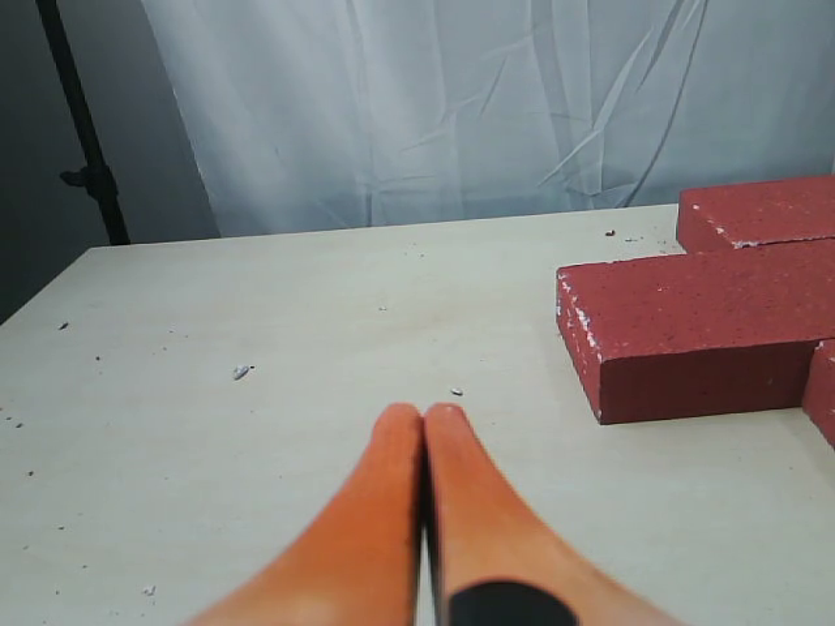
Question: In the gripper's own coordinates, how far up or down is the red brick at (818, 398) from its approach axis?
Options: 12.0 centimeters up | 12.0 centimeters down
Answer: 12.0 centimeters down

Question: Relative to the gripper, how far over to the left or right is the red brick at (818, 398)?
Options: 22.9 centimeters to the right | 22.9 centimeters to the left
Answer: 22.9 centimeters to the right

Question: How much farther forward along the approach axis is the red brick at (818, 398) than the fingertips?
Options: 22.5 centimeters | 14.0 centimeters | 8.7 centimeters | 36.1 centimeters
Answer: 22.5 centimeters

